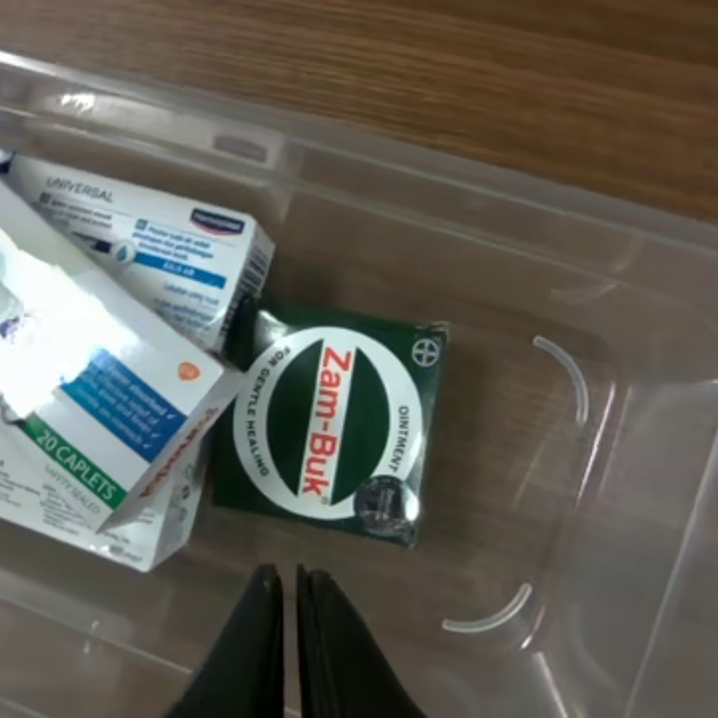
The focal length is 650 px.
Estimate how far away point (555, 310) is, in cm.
21.2
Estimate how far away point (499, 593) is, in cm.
21.1
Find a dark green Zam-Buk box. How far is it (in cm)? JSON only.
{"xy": [326, 425], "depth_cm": 18.8}
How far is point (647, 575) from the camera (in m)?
0.205
